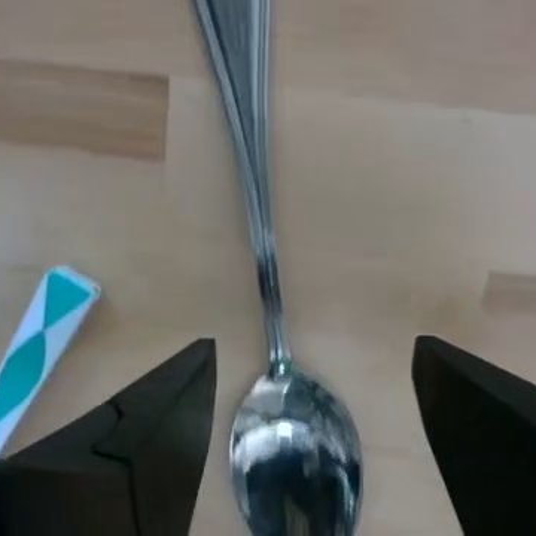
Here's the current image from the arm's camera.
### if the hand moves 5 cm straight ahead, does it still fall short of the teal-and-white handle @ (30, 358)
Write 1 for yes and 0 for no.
0

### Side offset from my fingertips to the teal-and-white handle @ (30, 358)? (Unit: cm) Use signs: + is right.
-7.8

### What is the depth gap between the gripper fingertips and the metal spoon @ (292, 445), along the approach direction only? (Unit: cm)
1.8

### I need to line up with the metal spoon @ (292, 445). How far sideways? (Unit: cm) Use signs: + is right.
-0.4

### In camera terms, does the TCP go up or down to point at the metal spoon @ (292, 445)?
down

